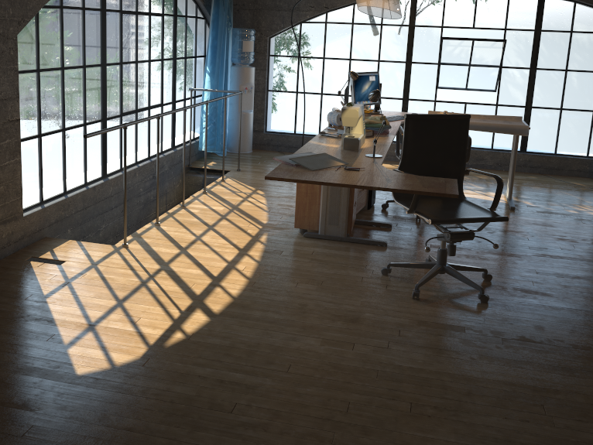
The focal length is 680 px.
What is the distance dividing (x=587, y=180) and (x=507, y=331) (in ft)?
15.1

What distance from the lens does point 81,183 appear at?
23.8 metres

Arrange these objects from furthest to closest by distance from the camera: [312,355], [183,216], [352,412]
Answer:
[183,216] > [312,355] > [352,412]

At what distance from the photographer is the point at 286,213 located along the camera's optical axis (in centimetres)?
562

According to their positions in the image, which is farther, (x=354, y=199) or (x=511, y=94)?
(x=511, y=94)

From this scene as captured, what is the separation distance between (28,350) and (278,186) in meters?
3.72

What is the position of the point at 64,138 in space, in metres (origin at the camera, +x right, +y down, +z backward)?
(-1.69, -0.61, -4.88)

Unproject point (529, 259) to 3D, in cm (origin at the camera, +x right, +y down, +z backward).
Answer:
(160, 25, -483)

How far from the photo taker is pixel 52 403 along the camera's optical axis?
2.70 meters

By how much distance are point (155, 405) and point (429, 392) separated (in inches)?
45.2

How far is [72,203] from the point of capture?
5.00 metres

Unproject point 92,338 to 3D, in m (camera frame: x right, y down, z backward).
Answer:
(-0.97, 0.55, -3.26)

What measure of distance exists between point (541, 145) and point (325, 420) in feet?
51.8

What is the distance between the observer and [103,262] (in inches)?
168

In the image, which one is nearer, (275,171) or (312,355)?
(312,355)

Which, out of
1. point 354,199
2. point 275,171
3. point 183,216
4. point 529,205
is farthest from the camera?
point 529,205

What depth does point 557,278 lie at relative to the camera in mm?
4488

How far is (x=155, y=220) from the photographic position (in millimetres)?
5099

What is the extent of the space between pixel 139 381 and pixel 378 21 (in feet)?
69.2

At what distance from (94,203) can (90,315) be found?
202 cm

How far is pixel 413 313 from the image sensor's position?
149 inches

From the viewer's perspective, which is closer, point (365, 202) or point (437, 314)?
point (437, 314)

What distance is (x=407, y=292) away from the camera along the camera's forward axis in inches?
161
